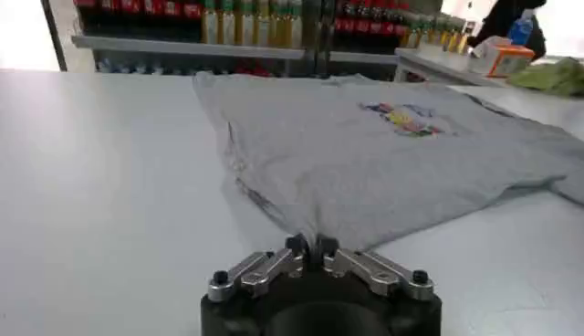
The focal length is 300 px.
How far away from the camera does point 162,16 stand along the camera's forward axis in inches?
44.81

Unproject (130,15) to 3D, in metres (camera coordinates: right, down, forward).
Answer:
(-0.601, -0.578, 1.108)

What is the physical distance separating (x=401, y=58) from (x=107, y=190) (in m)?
1.367

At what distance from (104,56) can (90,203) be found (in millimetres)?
1199

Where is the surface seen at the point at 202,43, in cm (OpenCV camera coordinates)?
(-36.0, -50.9, 118.8)

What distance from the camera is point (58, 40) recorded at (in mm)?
1025

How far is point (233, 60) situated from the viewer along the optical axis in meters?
1.289

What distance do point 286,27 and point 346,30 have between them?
0.919ft

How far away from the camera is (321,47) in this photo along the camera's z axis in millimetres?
1282

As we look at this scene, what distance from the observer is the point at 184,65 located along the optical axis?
1.239 metres

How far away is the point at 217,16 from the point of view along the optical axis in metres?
1.179

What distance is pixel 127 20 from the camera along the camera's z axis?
1.115m

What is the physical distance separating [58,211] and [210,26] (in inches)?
44.96

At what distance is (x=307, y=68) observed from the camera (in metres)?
1.354

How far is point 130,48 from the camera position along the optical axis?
1109 millimetres

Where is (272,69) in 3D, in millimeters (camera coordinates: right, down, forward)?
(-92, -459, 1355)
